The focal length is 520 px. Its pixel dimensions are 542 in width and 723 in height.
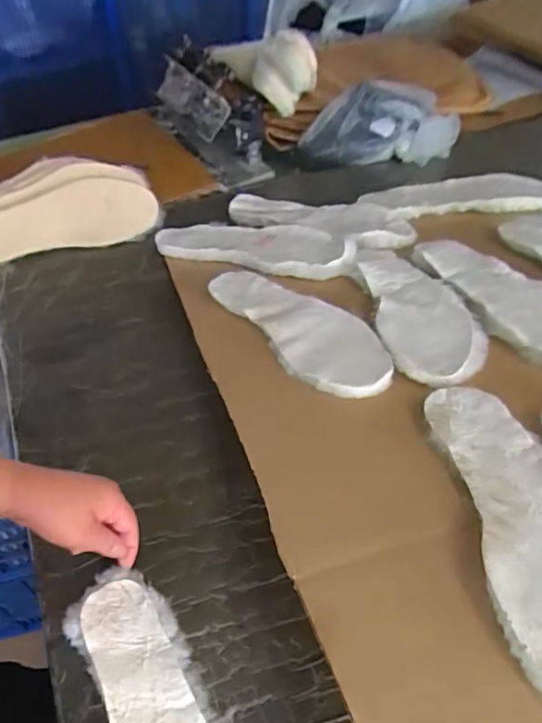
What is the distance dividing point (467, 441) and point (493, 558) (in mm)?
120

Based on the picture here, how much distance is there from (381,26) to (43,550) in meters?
1.449

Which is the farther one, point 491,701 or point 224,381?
point 224,381

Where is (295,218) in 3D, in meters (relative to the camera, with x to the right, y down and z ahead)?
(0.028, -0.195, 0.831)

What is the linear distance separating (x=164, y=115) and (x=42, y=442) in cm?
80.8

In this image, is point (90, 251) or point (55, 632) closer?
point (55, 632)

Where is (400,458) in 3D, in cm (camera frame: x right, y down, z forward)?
(11.1, 9.1, 47.0)

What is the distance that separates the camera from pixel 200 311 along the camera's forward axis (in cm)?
67.1

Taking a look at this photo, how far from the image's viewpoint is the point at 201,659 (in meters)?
0.411

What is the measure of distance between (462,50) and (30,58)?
1.858 m

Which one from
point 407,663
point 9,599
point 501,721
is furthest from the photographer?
point 9,599

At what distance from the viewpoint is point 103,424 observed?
0.590m

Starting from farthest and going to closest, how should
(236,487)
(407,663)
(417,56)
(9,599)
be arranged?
(417,56), (9,599), (236,487), (407,663)

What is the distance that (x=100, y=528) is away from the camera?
412mm

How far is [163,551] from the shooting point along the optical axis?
0.480 meters

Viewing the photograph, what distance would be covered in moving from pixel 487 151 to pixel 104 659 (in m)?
0.976

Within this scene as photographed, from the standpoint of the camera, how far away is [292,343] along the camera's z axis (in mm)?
593

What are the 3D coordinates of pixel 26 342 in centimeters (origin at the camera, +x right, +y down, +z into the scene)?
(-32.6, -1.9, 67.8)

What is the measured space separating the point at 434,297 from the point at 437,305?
15 mm

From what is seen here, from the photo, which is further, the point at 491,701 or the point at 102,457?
the point at 102,457

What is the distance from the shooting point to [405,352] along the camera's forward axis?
0.566 metres

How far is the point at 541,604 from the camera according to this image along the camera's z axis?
0.334 metres

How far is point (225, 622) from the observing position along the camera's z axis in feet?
1.424
